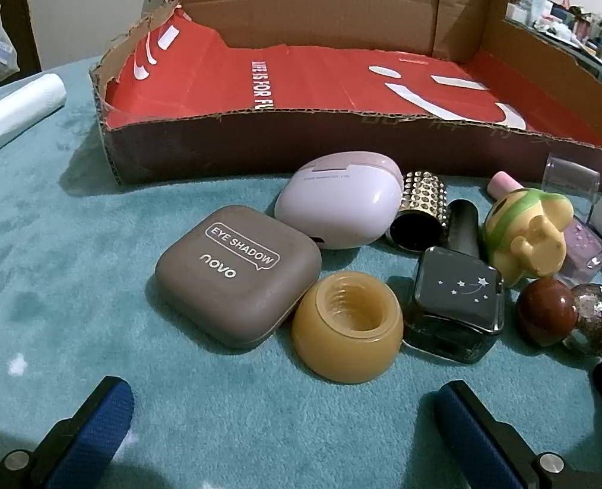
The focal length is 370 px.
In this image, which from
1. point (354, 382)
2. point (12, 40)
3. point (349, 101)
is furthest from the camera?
point (12, 40)

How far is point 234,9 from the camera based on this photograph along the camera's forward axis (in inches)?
12.93

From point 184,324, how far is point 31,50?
162.5 centimetres

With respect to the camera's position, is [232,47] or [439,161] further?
[232,47]

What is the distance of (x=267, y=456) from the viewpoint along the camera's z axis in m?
0.091

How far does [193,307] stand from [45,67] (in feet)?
5.542

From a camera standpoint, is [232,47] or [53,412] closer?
[53,412]

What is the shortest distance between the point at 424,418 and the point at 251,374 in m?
0.058

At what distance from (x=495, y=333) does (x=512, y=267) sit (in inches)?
1.48

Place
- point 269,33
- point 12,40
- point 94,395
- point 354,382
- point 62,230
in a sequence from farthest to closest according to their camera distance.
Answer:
point 12,40
point 269,33
point 62,230
point 354,382
point 94,395

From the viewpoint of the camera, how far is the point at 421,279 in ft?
0.392

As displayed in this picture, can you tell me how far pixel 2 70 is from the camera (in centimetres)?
73.6

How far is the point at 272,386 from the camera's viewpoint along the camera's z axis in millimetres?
108

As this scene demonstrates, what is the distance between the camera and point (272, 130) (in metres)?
0.160

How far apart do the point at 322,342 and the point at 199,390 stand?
4.1 centimetres

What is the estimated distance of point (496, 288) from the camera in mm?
118

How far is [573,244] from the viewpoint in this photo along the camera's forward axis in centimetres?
14.1

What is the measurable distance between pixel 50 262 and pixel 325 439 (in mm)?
138

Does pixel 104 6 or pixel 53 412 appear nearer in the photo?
pixel 53 412

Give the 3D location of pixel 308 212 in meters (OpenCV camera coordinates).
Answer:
(0.003, -0.012, 0.141)

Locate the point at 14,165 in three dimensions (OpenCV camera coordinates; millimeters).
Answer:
(-202, -62, 198)

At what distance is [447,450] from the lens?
0.094 metres

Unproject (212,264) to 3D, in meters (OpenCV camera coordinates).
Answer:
(-0.029, 0.006, 0.119)
